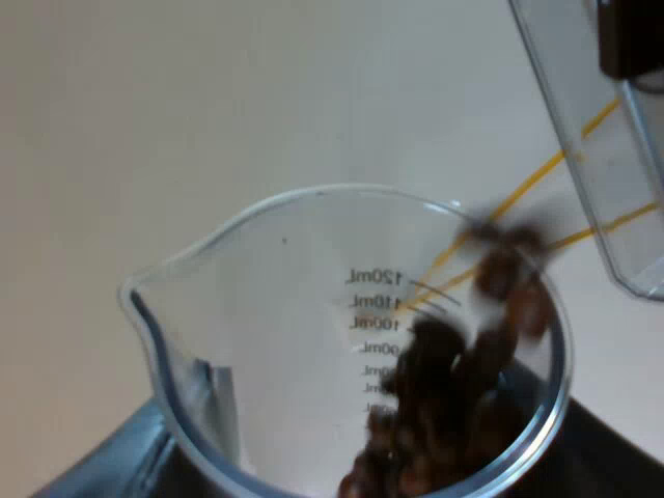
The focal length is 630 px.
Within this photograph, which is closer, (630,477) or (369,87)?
(630,477)

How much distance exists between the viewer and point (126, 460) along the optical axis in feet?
0.27

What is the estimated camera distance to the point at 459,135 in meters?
0.88

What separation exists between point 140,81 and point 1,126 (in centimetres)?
16.5

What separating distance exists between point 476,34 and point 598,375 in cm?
49.3

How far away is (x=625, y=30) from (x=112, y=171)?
69.8 cm

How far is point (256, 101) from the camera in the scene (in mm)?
791

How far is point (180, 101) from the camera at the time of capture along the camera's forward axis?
0.77 metres

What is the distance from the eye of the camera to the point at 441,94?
867 mm

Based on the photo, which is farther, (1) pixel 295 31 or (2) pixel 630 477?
(1) pixel 295 31

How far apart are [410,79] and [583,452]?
2.680 feet

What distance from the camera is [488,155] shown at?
89.6 cm

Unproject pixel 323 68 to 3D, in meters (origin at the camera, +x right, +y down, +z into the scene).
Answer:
(-0.022, -0.252, 0.813)

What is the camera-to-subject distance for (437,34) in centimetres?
84.9

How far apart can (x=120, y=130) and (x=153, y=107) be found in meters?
0.05

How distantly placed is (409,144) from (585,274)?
0.29m

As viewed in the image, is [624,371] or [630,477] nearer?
[630,477]

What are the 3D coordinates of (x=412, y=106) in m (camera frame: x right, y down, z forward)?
(0.098, -0.216, 0.858)

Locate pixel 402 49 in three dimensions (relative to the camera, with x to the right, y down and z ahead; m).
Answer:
(0.082, -0.286, 0.839)

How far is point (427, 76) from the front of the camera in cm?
85.7

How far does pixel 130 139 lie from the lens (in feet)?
2.48
